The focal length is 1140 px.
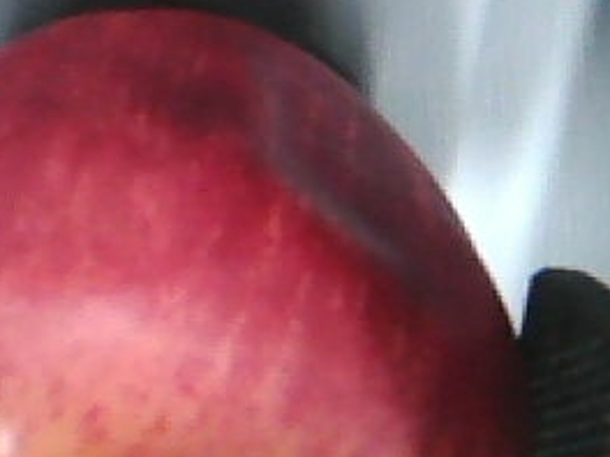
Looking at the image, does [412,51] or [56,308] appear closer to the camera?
[56,308]

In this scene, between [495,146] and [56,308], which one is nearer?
[56,308]

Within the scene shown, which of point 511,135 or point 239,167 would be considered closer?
point 239,167

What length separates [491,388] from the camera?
10.3 centimetres

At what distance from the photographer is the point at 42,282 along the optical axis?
3.47 inches

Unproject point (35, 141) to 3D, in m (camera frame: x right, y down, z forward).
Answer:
(-0.023, -0.007, 0.096)

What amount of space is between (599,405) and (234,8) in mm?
63

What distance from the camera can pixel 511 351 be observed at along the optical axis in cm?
11.0

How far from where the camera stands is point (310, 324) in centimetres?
9.2

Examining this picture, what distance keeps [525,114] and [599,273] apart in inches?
1.05

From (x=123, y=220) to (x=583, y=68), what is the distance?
0.074 m

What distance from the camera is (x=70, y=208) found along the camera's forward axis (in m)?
0.091

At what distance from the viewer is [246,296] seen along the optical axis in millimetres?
91

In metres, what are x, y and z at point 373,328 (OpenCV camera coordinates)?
(0.005, 0.008, 0.095)

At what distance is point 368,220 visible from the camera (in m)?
0.102

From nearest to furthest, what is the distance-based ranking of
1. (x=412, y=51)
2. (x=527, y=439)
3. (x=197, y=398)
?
(x=197, y=398)
(x=527, y=439)
(x=412, y=51)

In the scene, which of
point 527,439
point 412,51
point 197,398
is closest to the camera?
point 197,398

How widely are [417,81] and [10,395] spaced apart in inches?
2.94

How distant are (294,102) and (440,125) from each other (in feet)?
0.131

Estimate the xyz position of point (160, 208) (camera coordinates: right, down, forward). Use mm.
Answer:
(-11, -1, 92)

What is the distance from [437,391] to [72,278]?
0.030 m

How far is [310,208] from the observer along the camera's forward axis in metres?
0.098

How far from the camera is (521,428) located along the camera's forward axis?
106 mm
